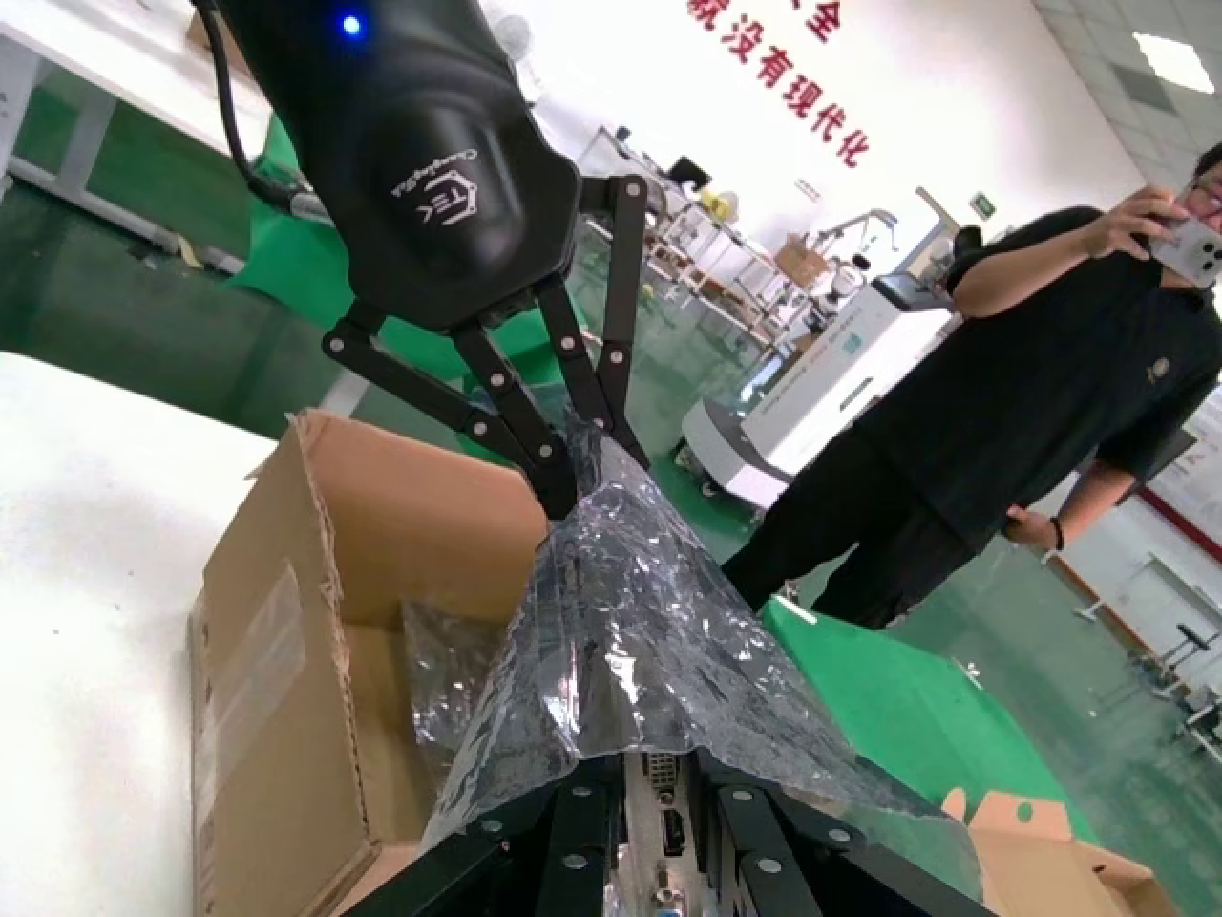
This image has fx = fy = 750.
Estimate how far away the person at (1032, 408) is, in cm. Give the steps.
Physical size ≈ 50.0 cm
Opposite edges: (941, 344), (1137, 483)
Size in the image = √((1137 − 941)² + (483 − 344)²) = 240 px
Distance = focal length × physical size / size in the image = 750 × 50.0 / 240 = 156.2 cm
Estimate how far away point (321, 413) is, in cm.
40.7
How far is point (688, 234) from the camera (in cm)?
585.3
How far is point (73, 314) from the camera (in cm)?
168.4
